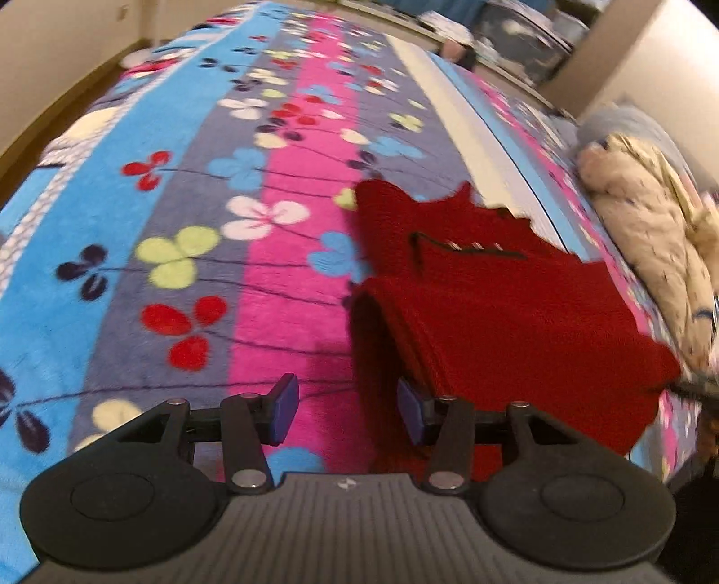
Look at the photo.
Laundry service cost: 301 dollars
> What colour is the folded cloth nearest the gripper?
The folded cloth is dark red.
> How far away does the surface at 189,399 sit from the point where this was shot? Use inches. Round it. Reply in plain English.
By my estimate, the surface at 189,399 is 7 in from the camera.
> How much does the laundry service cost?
The laundry service costs 301 dollars.
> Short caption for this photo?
Gripper above cloth on floral fabric
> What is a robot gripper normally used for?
It is used for grasping and moving objects.
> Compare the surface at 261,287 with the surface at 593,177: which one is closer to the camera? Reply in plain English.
Measured from the camera, the closer of the surface at 261,287 and the surface at 593,177 is the surface at 261,287.
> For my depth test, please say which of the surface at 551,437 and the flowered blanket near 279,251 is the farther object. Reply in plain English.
Between the surface at 551,437 and the flowered blanket near 279,251, the one lying at greater depth is the flowered blanket near 279,251.
